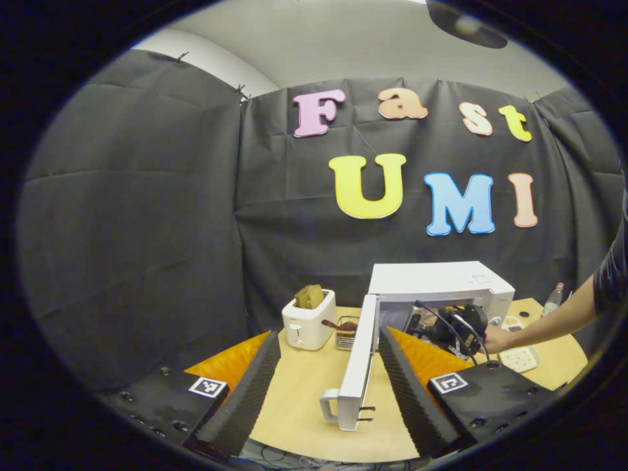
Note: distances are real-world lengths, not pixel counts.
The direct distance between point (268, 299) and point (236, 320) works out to 21 centimeters.
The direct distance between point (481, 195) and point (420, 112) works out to 55 centimeters.
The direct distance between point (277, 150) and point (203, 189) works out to 42 centimeters.
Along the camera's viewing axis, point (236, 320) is 90 centimeters out.
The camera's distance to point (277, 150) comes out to 96 centimeters.
